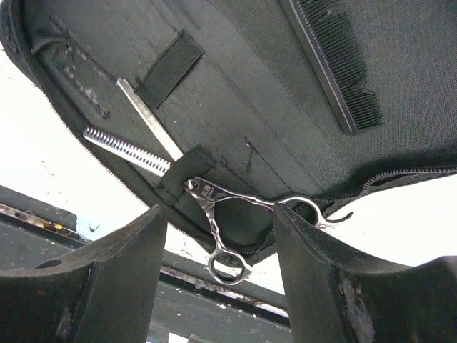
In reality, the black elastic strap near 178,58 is 1.8 centimeters wide.
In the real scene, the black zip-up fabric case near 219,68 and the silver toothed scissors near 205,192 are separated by 7.4 centimeters, point to point.
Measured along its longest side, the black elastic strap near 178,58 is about 4.4 centimeters.
